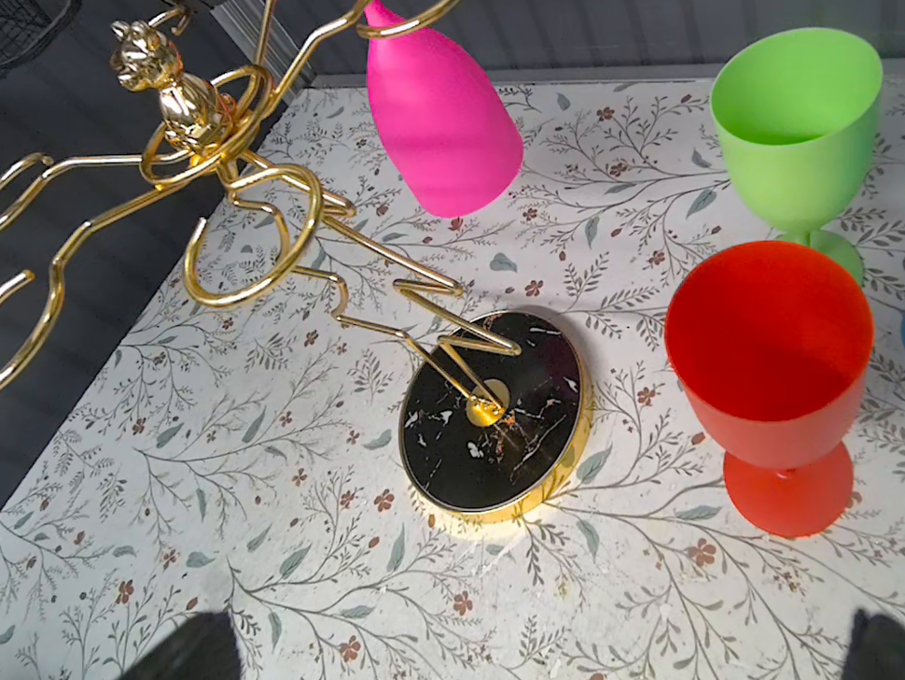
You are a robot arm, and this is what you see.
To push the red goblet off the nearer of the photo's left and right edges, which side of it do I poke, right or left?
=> left
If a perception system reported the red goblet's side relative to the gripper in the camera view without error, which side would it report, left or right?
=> right
